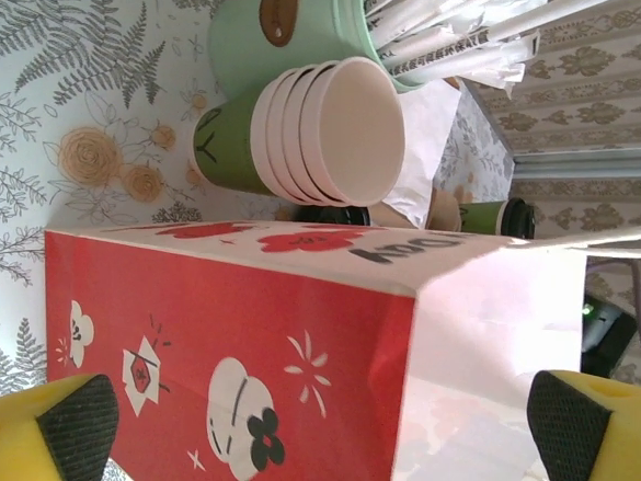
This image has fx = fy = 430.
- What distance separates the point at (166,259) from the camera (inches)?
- The depth is 6.7 inches.
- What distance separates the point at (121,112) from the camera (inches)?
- The depth is 11.8 inches.
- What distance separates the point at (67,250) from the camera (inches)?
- The depth is 9.7 inches.
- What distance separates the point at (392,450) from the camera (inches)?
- The depth is 4.1 inches.
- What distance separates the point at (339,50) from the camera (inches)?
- The depth is 10.6 inches.
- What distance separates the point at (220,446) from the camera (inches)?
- The depth is 6.0 inches.
